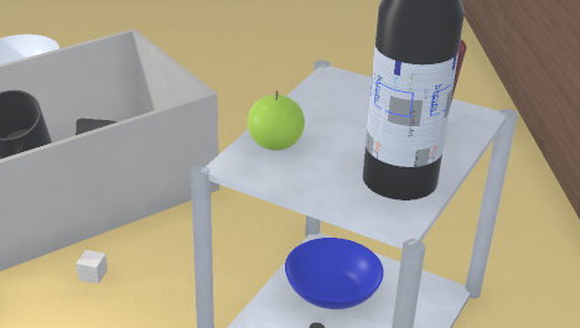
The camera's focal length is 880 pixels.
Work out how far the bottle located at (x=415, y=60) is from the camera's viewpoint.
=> 79.6 cm.
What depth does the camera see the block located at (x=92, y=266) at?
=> 115.1 cm.
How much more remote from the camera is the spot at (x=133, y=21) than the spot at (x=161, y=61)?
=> 48.7 cm.
